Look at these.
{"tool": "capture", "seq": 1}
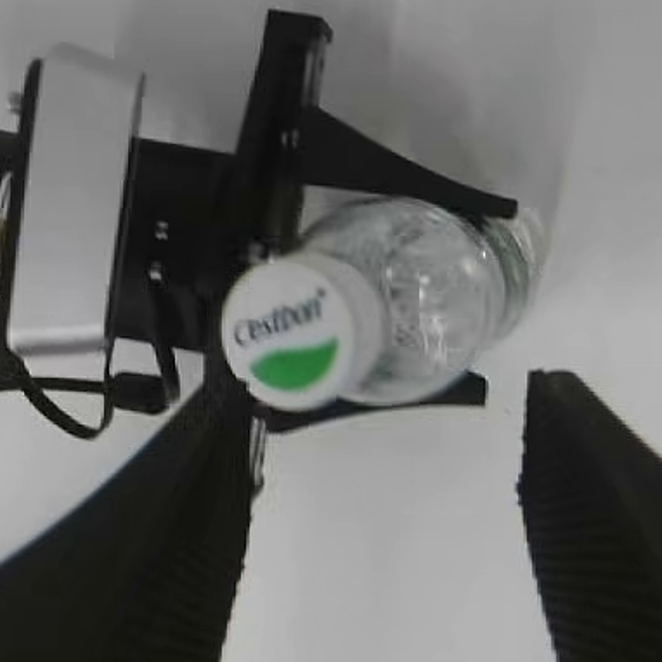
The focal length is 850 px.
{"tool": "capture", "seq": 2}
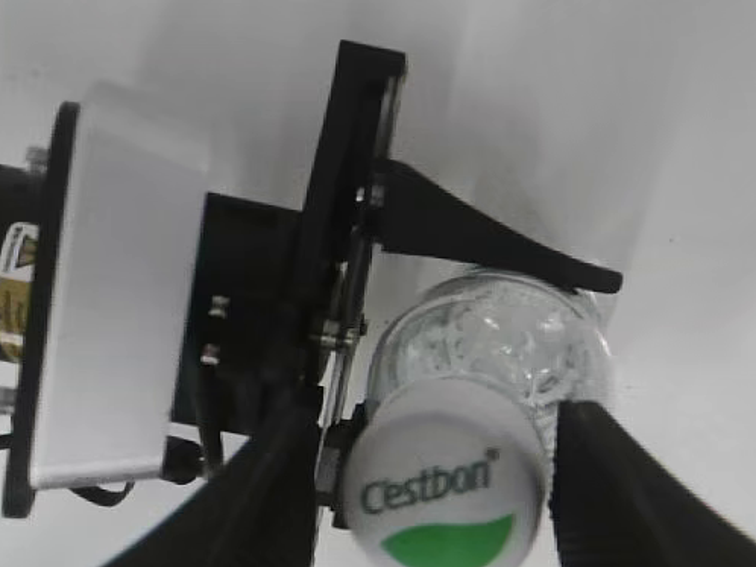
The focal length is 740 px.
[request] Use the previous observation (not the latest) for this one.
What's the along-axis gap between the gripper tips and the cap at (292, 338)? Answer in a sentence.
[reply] Projected onto the approach axis, the distance from the fingertips to the cap at (292, 338) comes to 5.1cm.
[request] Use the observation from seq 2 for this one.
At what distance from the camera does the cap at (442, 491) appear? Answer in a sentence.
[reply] Measured from the camera, the cap at (442, 491) is 10.9cm away.
